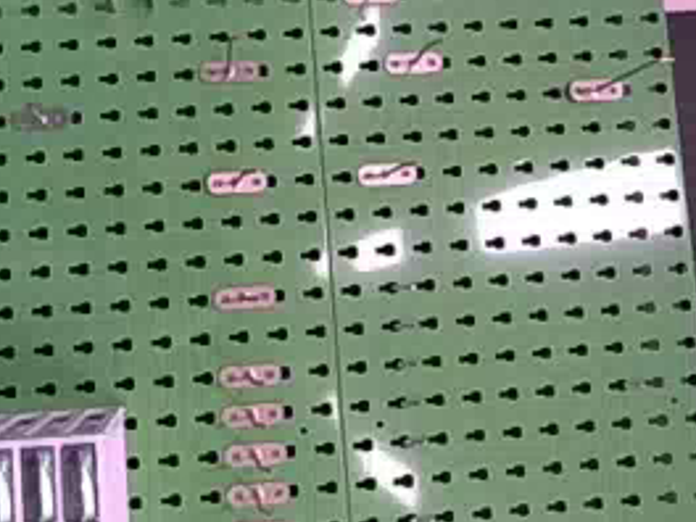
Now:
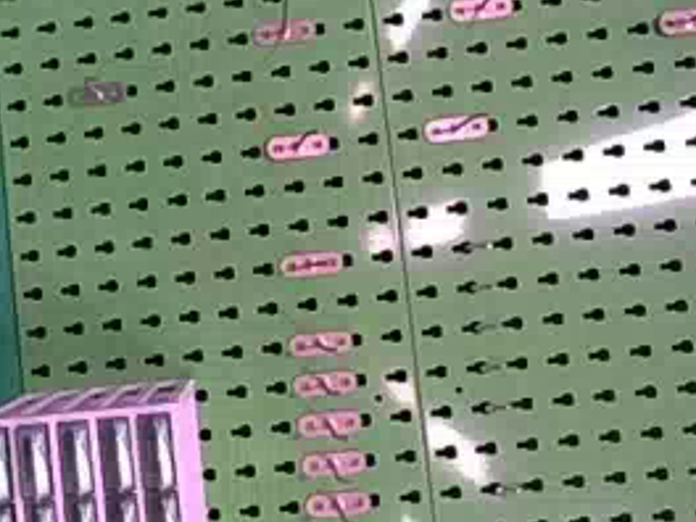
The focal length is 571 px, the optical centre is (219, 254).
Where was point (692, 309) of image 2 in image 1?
[590, 353]
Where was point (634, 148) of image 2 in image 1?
[545, 202]
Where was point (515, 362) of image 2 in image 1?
[433, 398]
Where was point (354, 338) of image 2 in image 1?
[283, 371]
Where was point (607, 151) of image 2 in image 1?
[522, 203]
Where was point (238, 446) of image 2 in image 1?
[165, 476]
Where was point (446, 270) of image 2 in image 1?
[373, 308]
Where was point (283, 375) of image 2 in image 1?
[212, 406]
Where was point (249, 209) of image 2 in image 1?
[186, 241]
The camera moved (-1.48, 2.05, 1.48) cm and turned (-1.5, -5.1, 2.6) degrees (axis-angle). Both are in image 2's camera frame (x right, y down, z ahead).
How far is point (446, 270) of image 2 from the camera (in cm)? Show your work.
In image 1: (373, 308)
Lens distortion: small
Corrected for the turn = (373, 308) rotated by (1.5, 5.1, -2.6) degrees = (431, 286)
Shift in y = 286 - 270 = 16 px
Pixels from centre = 286 - 254 = 32 px
Depth = (focal length * move down - pixels from centre * move ahead) / shift = (571 * 2.05 - 32 * 1.48) / 16 = (1170.55 - 47.36) / 16 = 1123.19 / 16 = 70.2 cm
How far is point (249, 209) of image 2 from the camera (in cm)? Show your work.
In image 1: (186, 241)
Lens distortion: small
Corrected for the turn = (186, 241) rotated by (1.5, 5.1, -2.6) degrees = (236, 226)
Shift in y = 226 - 209 = 17 px
Pixels from centre = 226 - 254 = -28 px
Depth = (focal length * move down - pixels from centre * move ahead) / shift = (571 * 2.05 - (-28) * 1.48) / 17 = (1170.55 - (-41.44)) / 17 = 1211.99 / 17 = 71.3 cm
